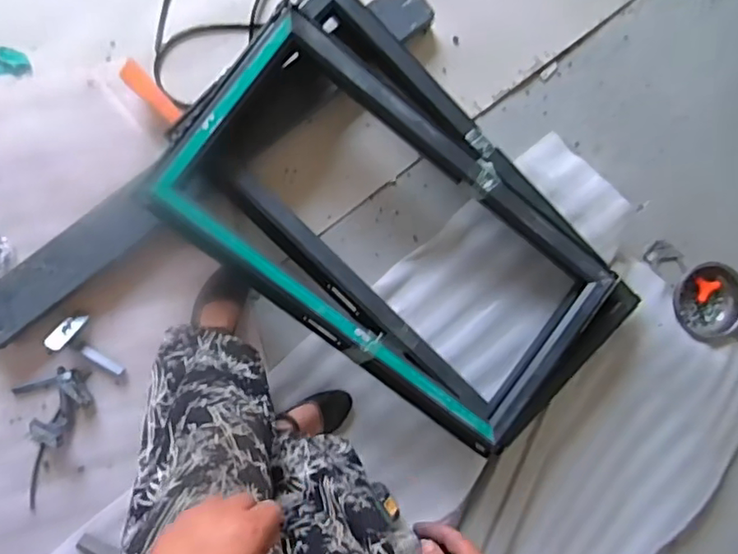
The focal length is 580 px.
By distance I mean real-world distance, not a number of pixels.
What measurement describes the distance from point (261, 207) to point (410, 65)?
0.444 meters

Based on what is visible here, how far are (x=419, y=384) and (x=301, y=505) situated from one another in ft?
1.153

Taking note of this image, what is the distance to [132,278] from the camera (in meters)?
1.276

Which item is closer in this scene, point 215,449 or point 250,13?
point 215,449

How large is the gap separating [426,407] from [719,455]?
0.860m

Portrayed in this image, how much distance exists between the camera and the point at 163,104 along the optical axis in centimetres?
118.7

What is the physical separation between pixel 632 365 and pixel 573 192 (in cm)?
45.8

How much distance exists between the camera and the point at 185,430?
81.4 cm

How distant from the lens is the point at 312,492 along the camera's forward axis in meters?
0.946

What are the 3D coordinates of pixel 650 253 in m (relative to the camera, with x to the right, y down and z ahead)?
(0.702, -0.056, 1.452)

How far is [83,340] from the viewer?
1.236m

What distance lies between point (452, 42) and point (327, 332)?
2.407 feet

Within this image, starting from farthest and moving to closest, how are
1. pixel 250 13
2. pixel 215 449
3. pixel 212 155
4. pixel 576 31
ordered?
pixel 576 31
pixel 250 13
pixel 212 155
pixel 215 449

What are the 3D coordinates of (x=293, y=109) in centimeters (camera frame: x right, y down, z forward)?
(-16.2, -35.6, 125.1)

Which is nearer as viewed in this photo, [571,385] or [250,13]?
[250,13]

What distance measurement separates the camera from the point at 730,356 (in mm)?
1426

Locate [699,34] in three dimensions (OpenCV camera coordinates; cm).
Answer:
(83.4, -61.0, 147.5)

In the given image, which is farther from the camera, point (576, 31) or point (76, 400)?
point (576, 31)

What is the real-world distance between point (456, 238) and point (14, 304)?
0.934 m

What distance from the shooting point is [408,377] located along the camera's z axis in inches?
44.80

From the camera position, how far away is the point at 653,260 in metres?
1.453

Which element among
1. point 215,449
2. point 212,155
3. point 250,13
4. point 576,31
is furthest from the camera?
point 576,31

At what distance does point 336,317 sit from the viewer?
1125mm
